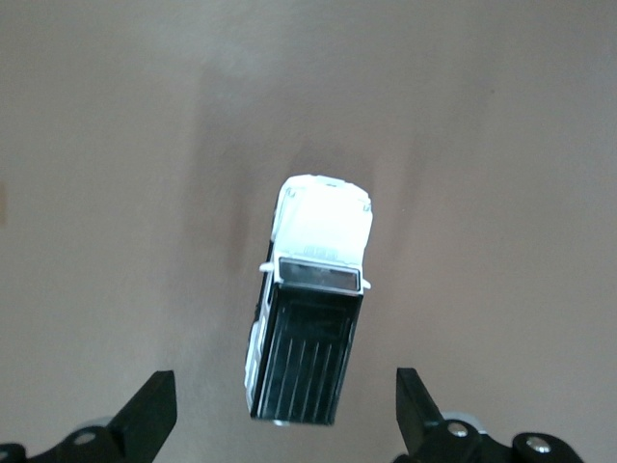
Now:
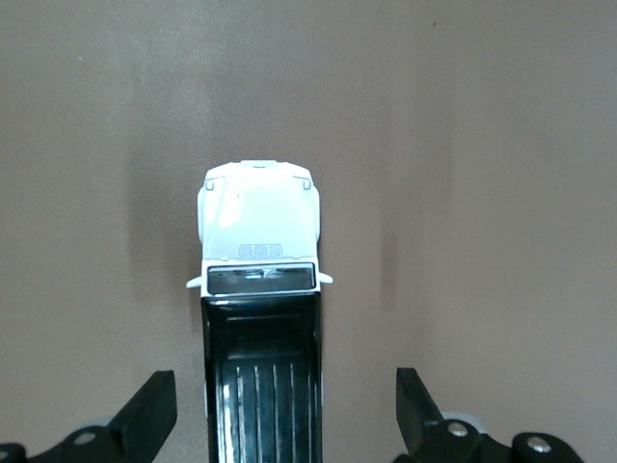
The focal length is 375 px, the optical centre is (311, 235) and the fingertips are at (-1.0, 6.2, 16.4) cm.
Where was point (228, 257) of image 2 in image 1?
[295, 252]
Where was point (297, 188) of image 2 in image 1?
[358, 209]
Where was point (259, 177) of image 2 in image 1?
[331, 193]
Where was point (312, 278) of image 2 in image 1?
[357, 282]
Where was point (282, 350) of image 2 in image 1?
[326, 334]
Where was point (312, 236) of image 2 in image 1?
[362, 249]
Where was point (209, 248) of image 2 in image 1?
[282, 242]
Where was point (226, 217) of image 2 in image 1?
[299, 220]
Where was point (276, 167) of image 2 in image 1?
[344, 187]
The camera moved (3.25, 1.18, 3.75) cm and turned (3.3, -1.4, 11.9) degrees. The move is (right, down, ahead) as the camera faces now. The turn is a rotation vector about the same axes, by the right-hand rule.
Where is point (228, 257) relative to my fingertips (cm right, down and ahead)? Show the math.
Same point in image 1: (295, 252)
Lens distortion: small
Without the rotation = (295, 252) rotated by (-3.3, 1.4, -11.9) degrees = (310, 276)
Parallax in x = 310 − 228 = 82 px
Pixels from centre = 310 − 311 = -1 px
Depth = (focal length × move right − pixels from centre × move ahead) / parallax = (375 × 3.25 − (-1) × 3.75) / 82 = (1218.75 − (-3.75)) / 82 = 1222.5 / 82 = 14.9 cm
Right of the camera = (x − centre x) × depth / focal length = (228 − 311) × 14.9 / 375 = -3.3 cm
Down from the camera = (y − centre y) × depth / focal length = (257 − 235) × 14.9 / 375 = 0.9 cm
Offset = (right, down, depth) − fingertips = (-3.3, 0.9, 14.9) − (-1.0, 6.2, 16.4) = (-2.3, -5.3, -1.5) cm
Is that point where the fingertips would close? no
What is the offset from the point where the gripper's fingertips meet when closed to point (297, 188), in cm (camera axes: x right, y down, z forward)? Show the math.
Same point in image 1: (358, 209)
Lens distortion: small
Without the rotation = (358, 209) rotated by (-3.3, 1.4, -11.9) degrees = (363, 220)
Parallax in x = 363 − 297 = 66 px
Pixels from centre = 363 − 311 = 52 px
Depth = (focal length × move right − pixels from centre × move ahead) / parallax = (375 × 3.25 − 52 × 3.75) / 66 = (1218.75 − 195) / 66 = 1023.75 / 66 = 15.5 cm
Right of the camera = (x − centre x) × depth / focal length = (297 − 311) × 15.5 / 375 = -0.6 cm
Down from the camera = (y − centre y) × depth / focal length = (188 − 235) × 15.5 / 375 = -1.9 cm
Offset = (right, down, depth) − fingertips = (-0.6, -1.9, 15.5) − (-1.0, 6.2, 16.4) = (0.4, -8.1, -0.9) cm
Is that point where the fingertips would close? no
